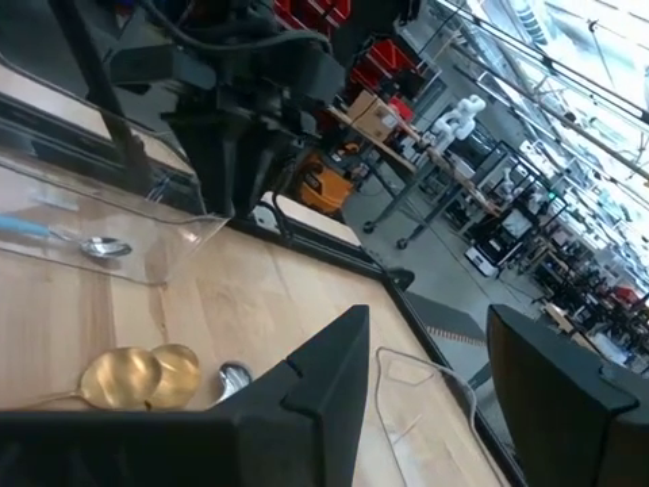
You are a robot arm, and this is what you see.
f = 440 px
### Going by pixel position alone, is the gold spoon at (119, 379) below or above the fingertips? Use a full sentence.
In the photo, the gold spoon at (119, 379) is below the fingertips.

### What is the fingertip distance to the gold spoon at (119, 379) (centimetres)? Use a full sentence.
The Euclidean distance from the gripper fingertips to the gold spoon at (119, 379) is 30.1cm.

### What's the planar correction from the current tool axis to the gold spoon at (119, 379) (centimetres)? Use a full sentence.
The in-plane displacement from the gripper axis to the gold spoon at (119, 379) amounts to 20.5cm to the left and 14.7cm down.

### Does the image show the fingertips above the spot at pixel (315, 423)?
Yes.

